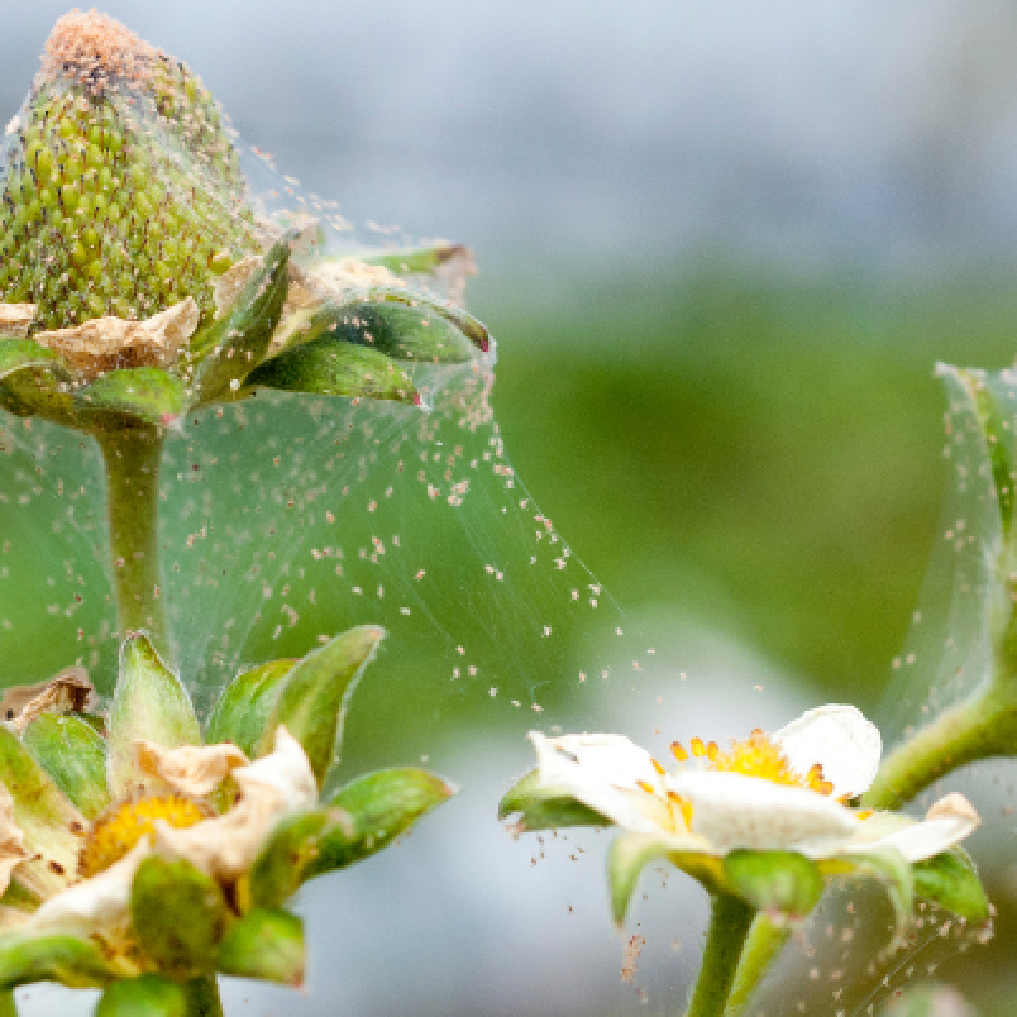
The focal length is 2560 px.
[request] Which has the larger depth value, the green unripe strawberry or the green sepal located at (6, 972)?
[reply] The green unripe strawberry
